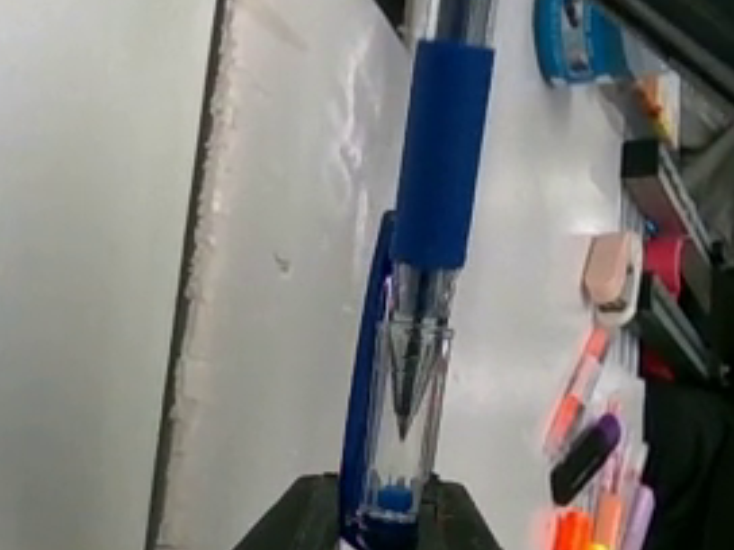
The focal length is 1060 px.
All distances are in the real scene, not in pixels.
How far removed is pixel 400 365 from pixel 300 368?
8.99 inches

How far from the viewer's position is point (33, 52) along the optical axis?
26.7cm

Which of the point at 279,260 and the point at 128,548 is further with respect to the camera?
the point at 279,260

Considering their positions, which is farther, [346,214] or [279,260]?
[346,214]

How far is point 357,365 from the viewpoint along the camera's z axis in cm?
14.6

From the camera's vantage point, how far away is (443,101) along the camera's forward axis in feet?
0.45

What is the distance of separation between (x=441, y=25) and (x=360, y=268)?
0.28 metres

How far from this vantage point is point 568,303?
67.4 cm

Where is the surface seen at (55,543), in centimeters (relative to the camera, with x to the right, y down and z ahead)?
(-7.8, 6.7, 26.2)

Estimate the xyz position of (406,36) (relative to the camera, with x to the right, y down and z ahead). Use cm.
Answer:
(1.7, -10.1, 46.0)

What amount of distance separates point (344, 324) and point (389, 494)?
0.25 m

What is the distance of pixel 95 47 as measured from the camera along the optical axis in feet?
0.94

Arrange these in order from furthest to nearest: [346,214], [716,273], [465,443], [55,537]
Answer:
1. [716,273]
2. [465,443]
3. [346,214]
4. [55,537]

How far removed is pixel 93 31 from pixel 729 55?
19.9cm

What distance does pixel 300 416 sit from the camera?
0.37 meters

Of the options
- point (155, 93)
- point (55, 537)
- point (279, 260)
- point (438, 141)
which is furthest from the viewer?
point (279, 260)

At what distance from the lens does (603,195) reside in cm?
76.0

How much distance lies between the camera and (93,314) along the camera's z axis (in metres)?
0.28

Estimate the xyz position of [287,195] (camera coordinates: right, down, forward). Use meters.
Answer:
(-0.026, -0.026, 0.363)

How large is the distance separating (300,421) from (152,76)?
12.7cm

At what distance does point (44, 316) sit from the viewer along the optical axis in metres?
0.27

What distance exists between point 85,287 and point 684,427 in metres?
0.76

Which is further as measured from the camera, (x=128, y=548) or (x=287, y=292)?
(x=287, y=292)
